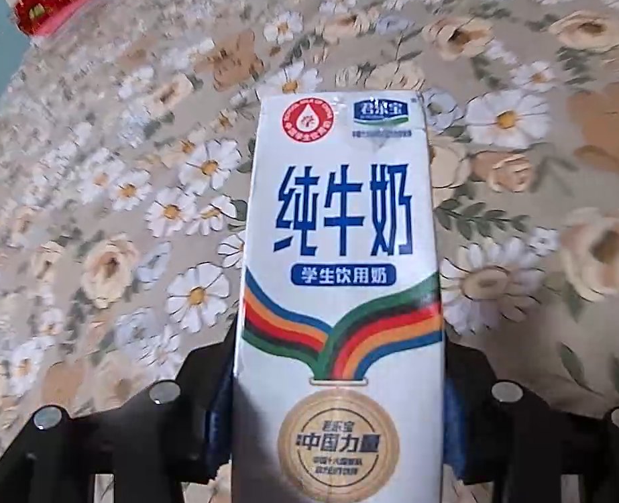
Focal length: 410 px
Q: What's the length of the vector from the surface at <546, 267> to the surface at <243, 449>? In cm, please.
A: about 25.0 cm
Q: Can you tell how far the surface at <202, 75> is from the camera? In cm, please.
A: about 56.2 cm
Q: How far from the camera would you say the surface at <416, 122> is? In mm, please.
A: about 106 mm
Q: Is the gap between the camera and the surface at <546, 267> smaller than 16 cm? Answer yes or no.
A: no
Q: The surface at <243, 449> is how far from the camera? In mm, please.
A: about 86 mm
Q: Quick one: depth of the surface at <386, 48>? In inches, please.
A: about 17.2 in
